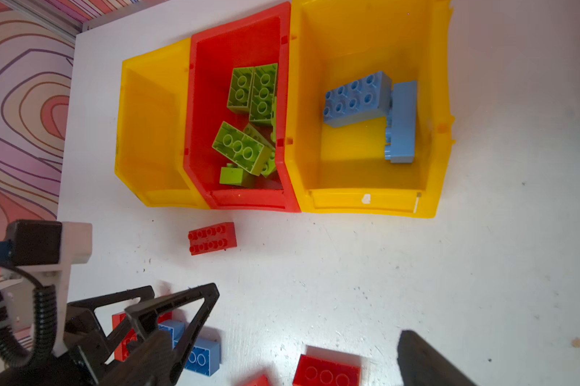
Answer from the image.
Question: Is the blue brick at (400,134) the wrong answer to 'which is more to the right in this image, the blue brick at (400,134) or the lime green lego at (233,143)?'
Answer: no

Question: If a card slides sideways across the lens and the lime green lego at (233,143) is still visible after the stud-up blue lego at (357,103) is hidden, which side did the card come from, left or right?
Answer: right

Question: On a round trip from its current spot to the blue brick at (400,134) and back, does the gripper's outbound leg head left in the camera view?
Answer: no

